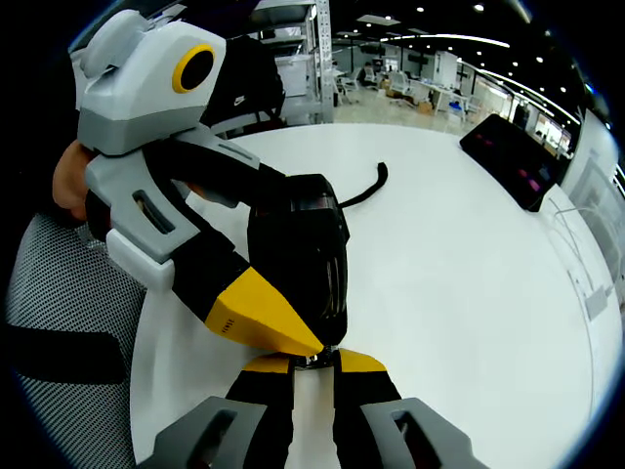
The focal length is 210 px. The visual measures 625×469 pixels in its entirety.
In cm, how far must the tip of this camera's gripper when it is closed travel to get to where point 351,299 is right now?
4.1

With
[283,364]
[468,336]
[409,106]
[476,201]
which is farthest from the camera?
[409,106]

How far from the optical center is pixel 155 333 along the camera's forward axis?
0.432 feet

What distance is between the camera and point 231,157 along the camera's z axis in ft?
0.41

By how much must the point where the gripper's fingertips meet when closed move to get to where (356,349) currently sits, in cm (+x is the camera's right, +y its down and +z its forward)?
(2.4, 0.6, 0.0)

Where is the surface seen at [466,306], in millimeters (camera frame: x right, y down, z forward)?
(123, 47, 131)

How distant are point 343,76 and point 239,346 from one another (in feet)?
15.66

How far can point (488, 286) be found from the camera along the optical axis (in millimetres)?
137

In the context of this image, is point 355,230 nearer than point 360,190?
Yes

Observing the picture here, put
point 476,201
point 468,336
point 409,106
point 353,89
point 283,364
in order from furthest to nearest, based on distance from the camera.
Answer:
point 353,89 > point 409,106 > point 476,201 > point 468,336 > point 283,364

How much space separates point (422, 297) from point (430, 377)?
6.2cm

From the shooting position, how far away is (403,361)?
116 millimetres

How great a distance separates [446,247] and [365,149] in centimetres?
21.9

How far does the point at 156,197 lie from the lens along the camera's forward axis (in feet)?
0.23

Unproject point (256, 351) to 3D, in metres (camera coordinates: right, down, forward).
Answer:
(-0.041, 0.072, 0.129)

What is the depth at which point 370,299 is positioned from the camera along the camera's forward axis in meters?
0.15

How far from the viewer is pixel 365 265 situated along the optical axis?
16.6 cm

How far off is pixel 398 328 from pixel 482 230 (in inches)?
6.27

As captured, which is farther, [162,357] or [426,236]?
[426,236]

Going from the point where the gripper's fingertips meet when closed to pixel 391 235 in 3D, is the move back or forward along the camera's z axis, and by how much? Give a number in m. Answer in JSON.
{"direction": "forward", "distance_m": 0.056}

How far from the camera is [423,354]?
116mm

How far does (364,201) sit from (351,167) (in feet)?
0.27

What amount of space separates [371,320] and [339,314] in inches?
1.67

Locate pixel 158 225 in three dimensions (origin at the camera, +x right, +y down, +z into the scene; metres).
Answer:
(-0.065, -0.010, 0.068)

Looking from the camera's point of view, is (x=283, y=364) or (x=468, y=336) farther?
(x=468, y=336)

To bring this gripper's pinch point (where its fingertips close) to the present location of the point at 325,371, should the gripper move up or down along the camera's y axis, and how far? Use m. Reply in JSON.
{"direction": "down", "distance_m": 0.020}

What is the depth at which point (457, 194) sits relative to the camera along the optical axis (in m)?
0.22
